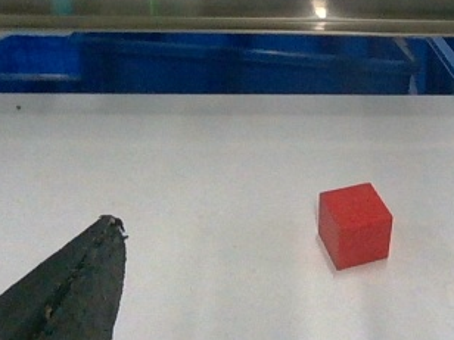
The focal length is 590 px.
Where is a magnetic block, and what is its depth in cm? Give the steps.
Location: (355, 225)
Edge pixels: (346, 187), (365, 264)
Size in the image = sqrt((365 - 346)**2 + (264 - 187)**2) = 79 px
Real size ~ 4.9 cm
Depth = focal length * real size / size in the image = 590 * 4.9 / 79 = 36.6 cm
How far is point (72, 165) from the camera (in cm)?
44.6
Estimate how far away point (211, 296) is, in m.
0.344
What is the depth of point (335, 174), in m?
0.444
